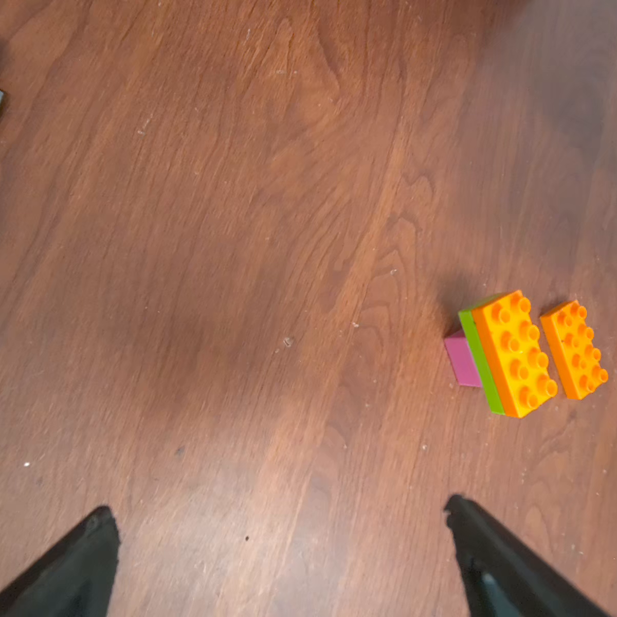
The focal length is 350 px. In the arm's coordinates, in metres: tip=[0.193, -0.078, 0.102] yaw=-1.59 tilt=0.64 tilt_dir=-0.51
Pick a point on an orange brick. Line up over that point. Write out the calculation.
Orange brick: at (564, 322)
Going straight down, the gripper lands at: (229, 435)
Gap right in the picture ≈ 0.237 m
Gap up in the picture ≈ 0.061 m
Picture right, in the arm's axes = (cos(yaw), sin(yaw)) = (cos(-1.59), sin(-1.59)) = (-0.019, -1.000)
Picture up, in the arm's axes = (-sin(yaw), cos(yaw)) = (1.000, -0.019)
Move = gap right · picture right + gap up · picture up = 0.237 · (-0.019, -1.000) + 0.061 · (1.000, -0.019) = (0.056, -0.238) m
Goal = tip + move = (0.193, -0.078) + (0.056, -0.238) = (0.249, -0.316) m
Distance to move = √(0.056² + (-0.238)²) = 0.244 m
Lined up already (within 0.02 m)? 0.244 ≥ 0.02, so no
